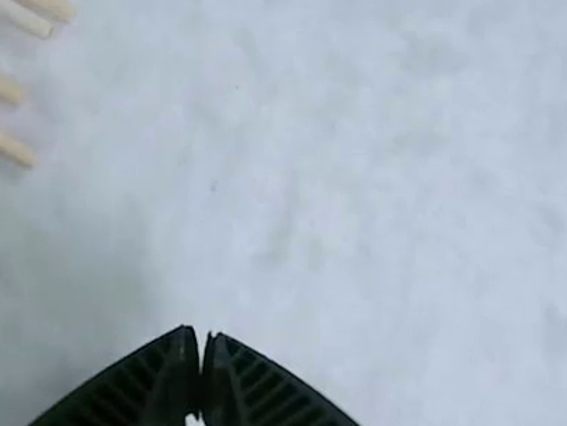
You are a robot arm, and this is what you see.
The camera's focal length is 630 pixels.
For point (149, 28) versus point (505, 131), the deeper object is point (505, 131).
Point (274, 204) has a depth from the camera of 6 inches.
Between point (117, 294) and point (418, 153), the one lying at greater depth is point (418, 153).
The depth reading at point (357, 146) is 6 inches.
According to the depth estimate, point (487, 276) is 7 inches from the camera.
